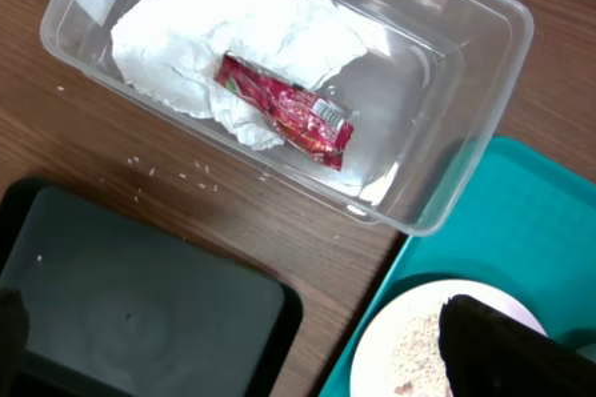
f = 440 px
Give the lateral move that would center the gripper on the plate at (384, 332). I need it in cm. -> right: 13.4
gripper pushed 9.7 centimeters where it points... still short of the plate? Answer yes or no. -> yes
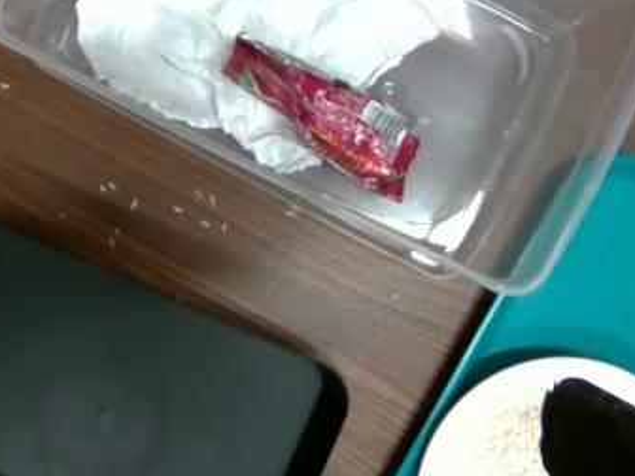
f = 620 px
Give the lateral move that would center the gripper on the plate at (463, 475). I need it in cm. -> right: 13.4
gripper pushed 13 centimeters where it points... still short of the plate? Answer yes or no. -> yes
